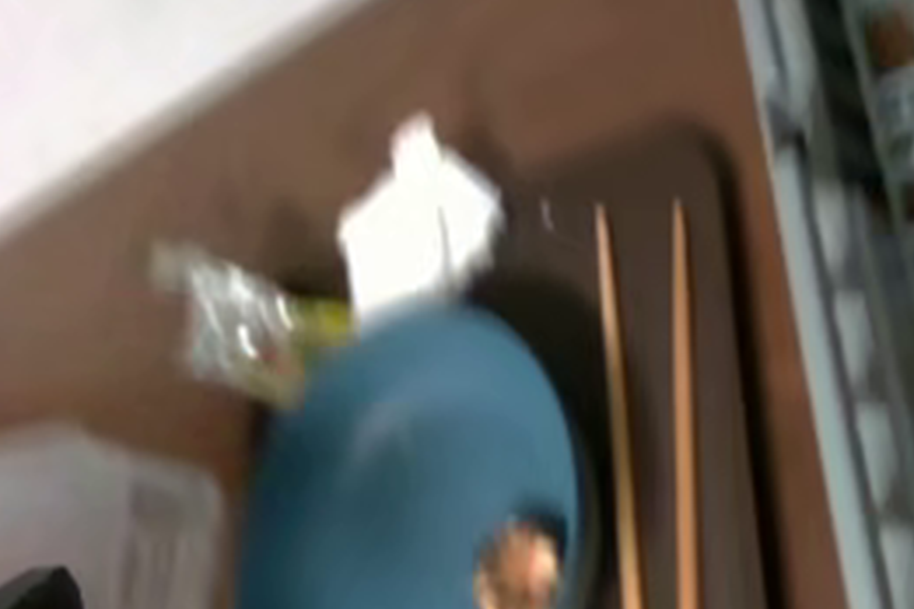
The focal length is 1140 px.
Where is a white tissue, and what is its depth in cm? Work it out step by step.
Pixel: (418, 229)
Edges: (366, 193), (453, 285)
Apparent span = sqrt((453 - 366)^2 + (285 - 193)^2) = 127 px
Physical span: about 6.7 cm
Distance from the camera = focal length * physical span / apparent span = 1140 * 6.7 / 127 = 60.1 cm
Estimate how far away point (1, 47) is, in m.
0.712
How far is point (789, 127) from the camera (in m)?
0.388
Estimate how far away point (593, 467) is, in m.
0.496
